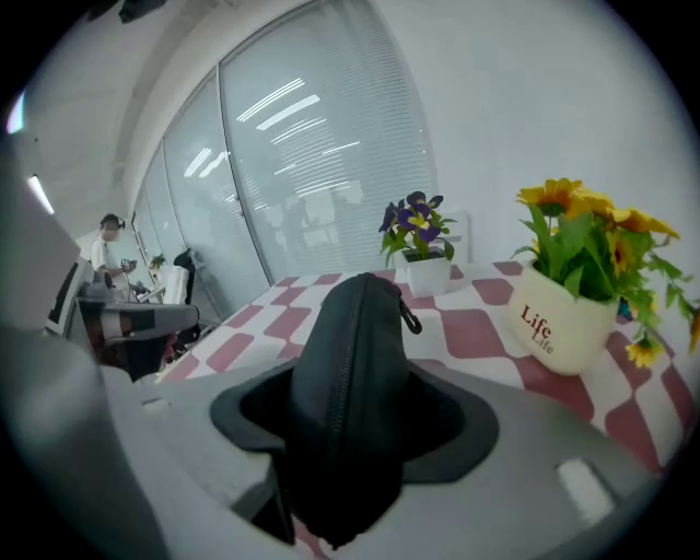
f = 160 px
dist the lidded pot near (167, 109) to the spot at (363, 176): no lidded pot in view
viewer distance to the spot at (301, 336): 22.9 cm
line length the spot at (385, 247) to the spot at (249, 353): 25.9 cm
